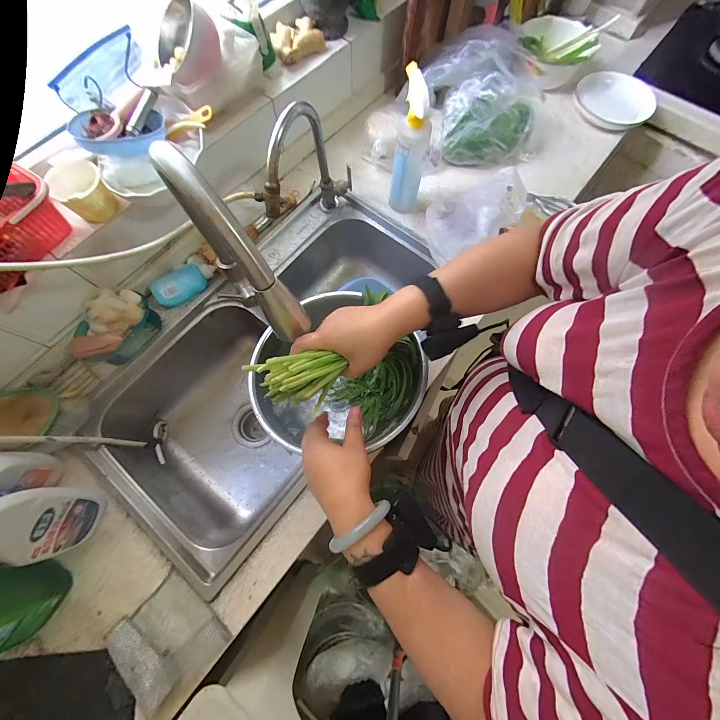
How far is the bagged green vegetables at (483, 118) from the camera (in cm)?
75.6
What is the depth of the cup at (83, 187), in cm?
52.8
